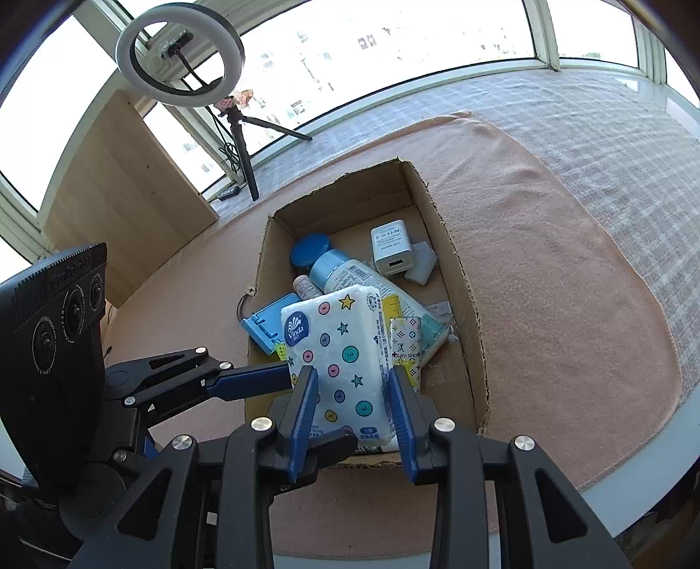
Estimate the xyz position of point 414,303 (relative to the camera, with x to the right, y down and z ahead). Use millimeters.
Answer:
(50, 0, 210)

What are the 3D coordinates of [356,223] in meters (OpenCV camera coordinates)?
(0.006, -0.095, 0.310)

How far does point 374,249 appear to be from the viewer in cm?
24.2

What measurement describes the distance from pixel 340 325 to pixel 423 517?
165 millimetres

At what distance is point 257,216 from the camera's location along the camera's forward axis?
439mm

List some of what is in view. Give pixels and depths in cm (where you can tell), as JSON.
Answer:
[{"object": "cardboard box", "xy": [472, 306], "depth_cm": 15.0}, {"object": "tissue pack", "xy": [341, 350], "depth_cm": 12.8}, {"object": "ring light", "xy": [179, 57]}]

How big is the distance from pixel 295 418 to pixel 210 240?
512 mm

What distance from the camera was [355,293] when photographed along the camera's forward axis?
5.06 inches

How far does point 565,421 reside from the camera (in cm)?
14.0

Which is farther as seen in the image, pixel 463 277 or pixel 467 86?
pixel 467 86

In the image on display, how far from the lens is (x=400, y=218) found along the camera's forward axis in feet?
0.941

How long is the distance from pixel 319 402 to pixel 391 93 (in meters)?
0.635

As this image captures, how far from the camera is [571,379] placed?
0.498 ft

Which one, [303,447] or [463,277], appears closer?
[303,447]

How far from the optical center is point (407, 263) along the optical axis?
0.235 meters

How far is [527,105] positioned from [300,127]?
19.81 inches

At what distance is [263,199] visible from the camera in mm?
456

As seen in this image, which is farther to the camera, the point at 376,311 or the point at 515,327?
the point at 515,327
